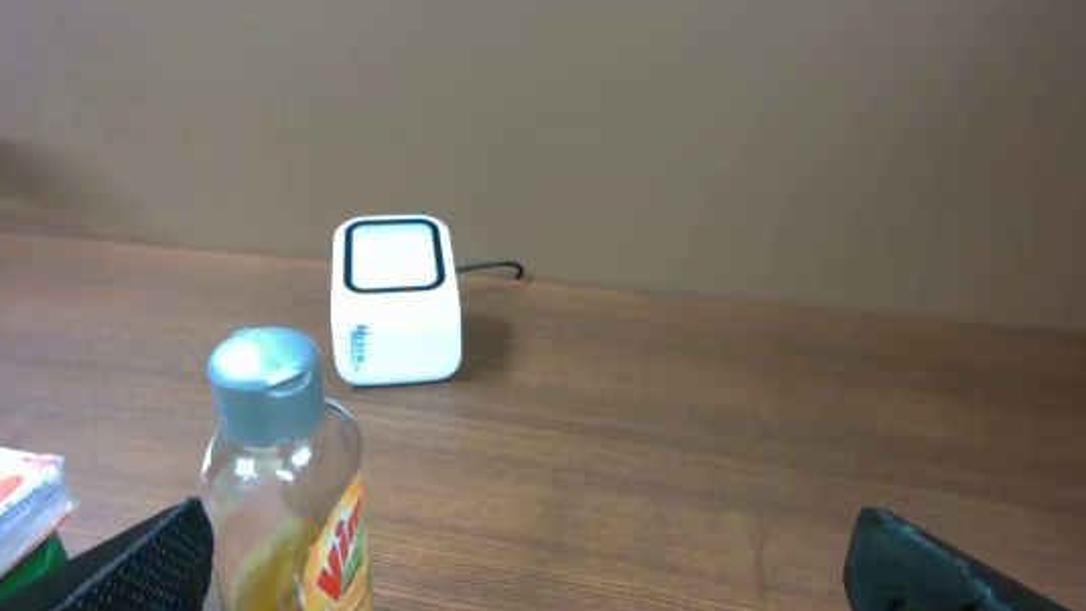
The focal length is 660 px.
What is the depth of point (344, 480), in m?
0.212
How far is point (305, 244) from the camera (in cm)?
67.4
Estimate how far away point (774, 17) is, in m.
0.514
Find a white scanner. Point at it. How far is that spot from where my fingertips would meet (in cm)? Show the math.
Where the fingertips would meet: pixel (527, 538), depth ≈ 9.5 cm
White scanner: pixel (398, 317), depth ≈ 45.4 cm
Forward = object depth - fingertip depth = 45.4 - 9.5 = 35.9 cm
Right of the fingertips ≈ -9.0 cm
Down from the fingertips ≈ -2.1 cm
Total distance = √(forward² + right² + down²) = √(35.9² + (-9.0)² + (-2.1)²) = 37.1 cm
